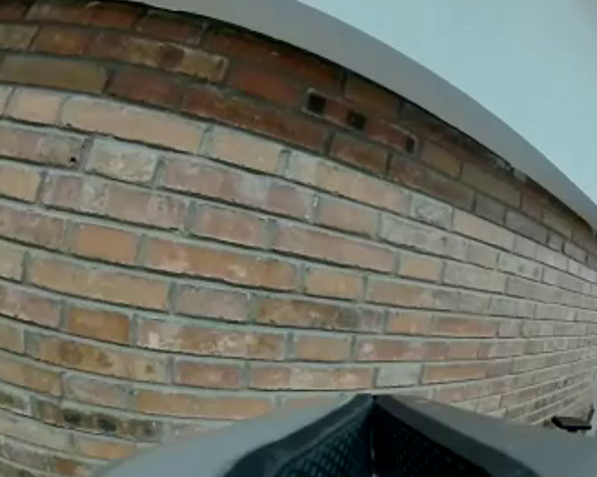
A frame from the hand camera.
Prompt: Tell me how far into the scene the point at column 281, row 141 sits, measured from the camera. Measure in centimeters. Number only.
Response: 43.9

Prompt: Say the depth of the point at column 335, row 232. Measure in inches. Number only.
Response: 18.2

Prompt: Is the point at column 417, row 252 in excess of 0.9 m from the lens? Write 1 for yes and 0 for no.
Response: 0

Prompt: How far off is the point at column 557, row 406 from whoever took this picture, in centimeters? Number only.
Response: 70.3

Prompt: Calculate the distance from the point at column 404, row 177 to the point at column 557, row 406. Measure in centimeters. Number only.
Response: 122.2

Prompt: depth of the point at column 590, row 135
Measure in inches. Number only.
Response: 18.4

